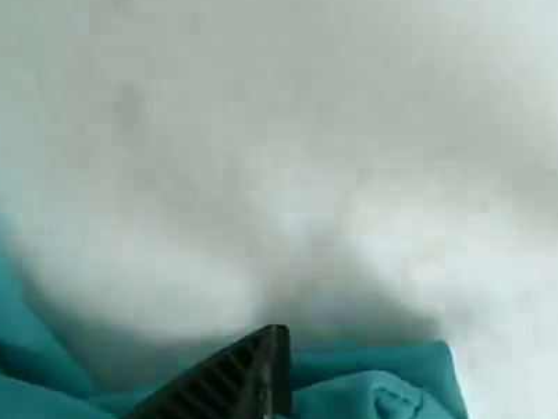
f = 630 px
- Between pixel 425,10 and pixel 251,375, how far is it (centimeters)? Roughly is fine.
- 8 centimeters.
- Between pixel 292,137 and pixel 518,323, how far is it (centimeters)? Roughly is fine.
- 7 centimeters.
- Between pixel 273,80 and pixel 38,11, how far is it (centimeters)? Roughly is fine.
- 5 centimeters.
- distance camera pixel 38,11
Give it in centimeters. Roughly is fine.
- 13 centimeters.
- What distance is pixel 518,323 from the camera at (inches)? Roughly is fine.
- 6 inches.
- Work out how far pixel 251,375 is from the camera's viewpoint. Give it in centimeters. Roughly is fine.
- 11 centimeters.
